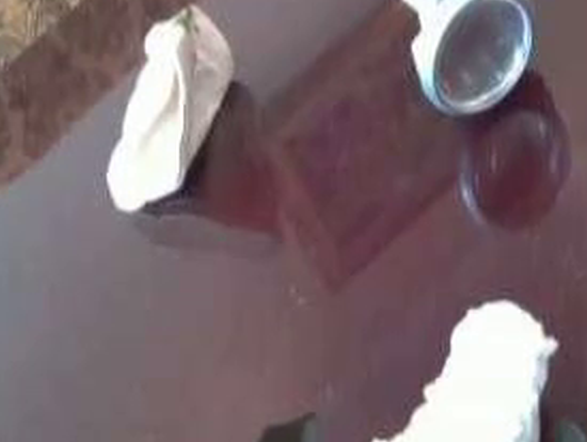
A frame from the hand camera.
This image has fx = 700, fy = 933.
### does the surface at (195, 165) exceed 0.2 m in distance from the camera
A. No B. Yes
B

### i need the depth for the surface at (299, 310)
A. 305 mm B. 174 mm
A

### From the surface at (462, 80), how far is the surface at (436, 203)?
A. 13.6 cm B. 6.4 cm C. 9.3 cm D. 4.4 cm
D

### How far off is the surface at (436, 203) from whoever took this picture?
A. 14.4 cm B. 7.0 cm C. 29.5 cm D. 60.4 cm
C

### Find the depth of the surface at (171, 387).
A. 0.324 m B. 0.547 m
A

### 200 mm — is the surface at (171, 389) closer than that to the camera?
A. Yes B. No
B

